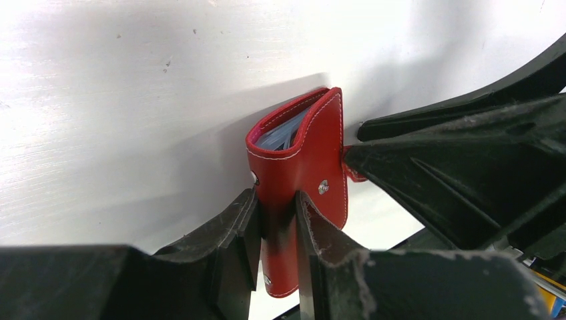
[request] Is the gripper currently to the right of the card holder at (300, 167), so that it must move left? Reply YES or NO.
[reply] NO
